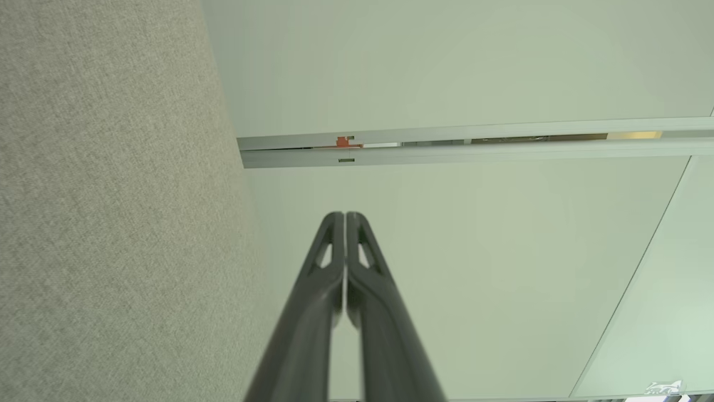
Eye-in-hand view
measured depth of pixel [26, 167] - 140 mm
proximity winner pixel [212, 217] vs pixel [682, 251] - pixel [212, 217]
pixel [452, 117] distance to camera - 703 mm
farther item, pixel [41, 164] vs pixel [464, 158] - pixel [464, 158]
